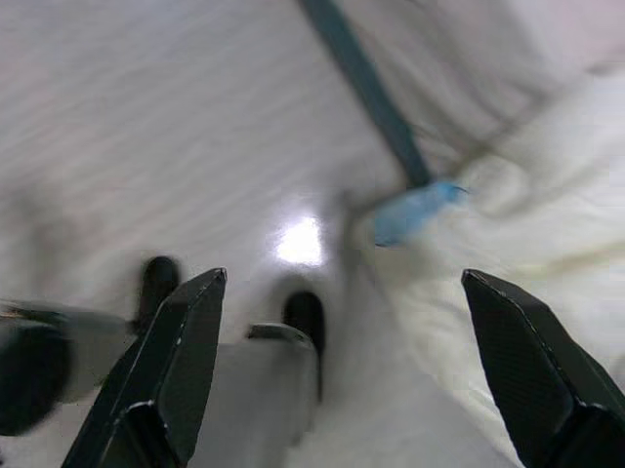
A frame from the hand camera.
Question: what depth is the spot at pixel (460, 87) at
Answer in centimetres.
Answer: 30.7 centimetres

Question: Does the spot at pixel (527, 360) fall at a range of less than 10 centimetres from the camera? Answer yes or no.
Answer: yes

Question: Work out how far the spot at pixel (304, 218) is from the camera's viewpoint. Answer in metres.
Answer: 0.636 metres

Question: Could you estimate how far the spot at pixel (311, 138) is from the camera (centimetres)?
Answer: 64.8 centimetres

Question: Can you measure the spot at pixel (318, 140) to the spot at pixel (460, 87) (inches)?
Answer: 14.1 inches

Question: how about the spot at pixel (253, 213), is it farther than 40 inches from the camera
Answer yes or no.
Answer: no

